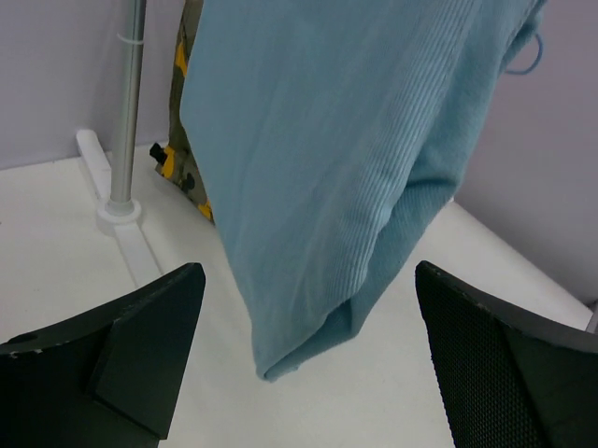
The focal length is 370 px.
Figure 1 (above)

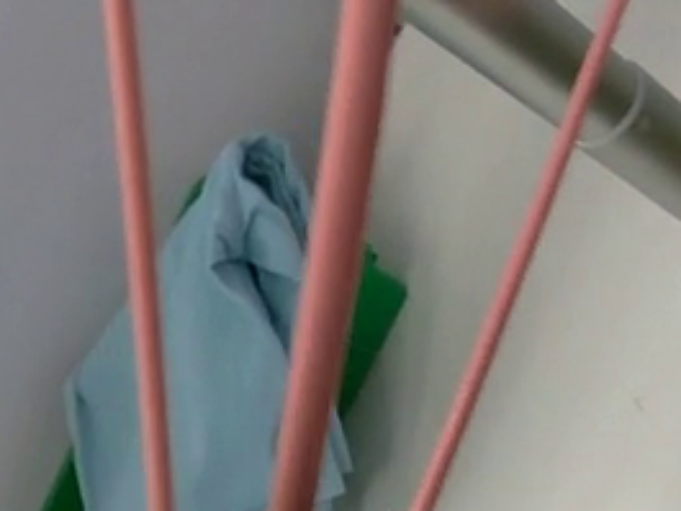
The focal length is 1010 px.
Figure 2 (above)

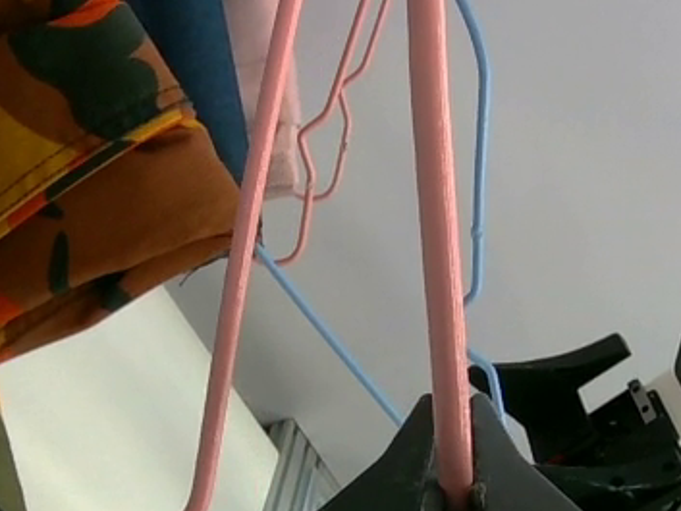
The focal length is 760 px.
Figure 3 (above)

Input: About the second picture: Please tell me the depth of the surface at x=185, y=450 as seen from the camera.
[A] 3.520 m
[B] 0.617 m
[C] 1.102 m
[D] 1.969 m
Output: [B] 0.617 m
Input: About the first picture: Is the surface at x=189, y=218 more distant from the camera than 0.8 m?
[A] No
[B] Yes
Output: [A] No
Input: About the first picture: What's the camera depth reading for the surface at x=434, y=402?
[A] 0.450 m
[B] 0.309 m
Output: [A] 0.450 m
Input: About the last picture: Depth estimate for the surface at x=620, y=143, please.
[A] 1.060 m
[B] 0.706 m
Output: [B] 0.706 m
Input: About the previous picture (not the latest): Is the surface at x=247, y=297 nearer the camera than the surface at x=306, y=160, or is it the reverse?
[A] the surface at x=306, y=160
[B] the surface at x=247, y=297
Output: [B] the surface at x=247, y=297
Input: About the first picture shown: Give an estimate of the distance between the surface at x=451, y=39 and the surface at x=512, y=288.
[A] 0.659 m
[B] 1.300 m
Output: [A] 0.659 m
